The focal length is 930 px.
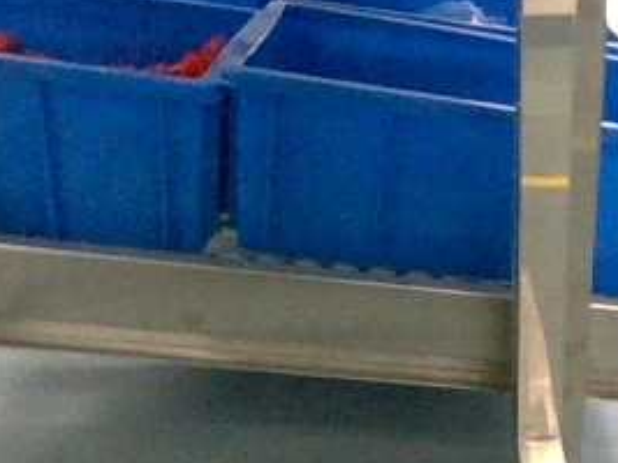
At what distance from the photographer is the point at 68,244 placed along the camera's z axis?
89.5 centimetres

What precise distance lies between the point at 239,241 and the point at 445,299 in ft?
0.674

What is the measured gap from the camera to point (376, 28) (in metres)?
1.161

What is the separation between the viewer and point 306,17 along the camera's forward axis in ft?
3.823

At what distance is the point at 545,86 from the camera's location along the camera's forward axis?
669 mm

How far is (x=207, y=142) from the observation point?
2.904ft

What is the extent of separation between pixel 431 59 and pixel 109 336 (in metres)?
0.522

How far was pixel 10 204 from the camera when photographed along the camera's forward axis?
3.014 ft

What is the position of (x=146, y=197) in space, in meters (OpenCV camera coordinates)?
(-0.145, -0.027, 0.906)

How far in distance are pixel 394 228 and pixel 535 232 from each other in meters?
0.220

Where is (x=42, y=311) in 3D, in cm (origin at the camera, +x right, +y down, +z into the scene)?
(-23.8, 7.6, 89.9)

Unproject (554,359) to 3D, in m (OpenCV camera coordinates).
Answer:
(0.198, 0.103, 0.733)

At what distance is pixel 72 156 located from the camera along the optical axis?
2.934ft

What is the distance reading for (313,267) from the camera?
2.927ft

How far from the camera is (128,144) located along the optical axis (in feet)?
2.904
